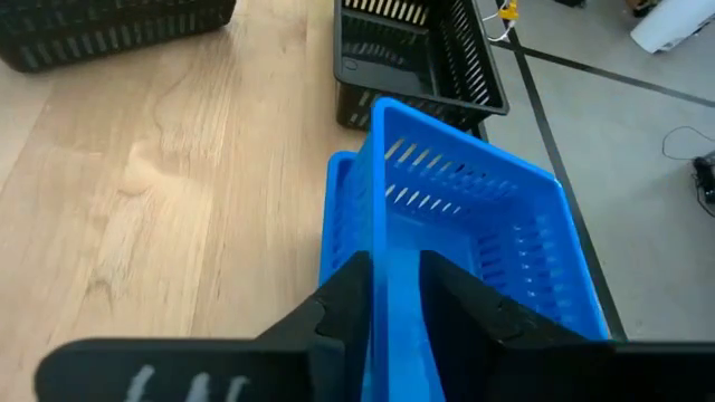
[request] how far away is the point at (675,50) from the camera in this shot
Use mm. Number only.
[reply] 2729
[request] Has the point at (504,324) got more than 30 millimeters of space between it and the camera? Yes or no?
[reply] yes
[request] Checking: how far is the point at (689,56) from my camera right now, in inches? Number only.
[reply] 108.4
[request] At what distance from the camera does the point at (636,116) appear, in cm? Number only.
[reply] 203.8
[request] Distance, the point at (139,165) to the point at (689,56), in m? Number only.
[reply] 3.845
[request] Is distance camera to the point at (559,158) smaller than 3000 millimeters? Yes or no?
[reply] yes
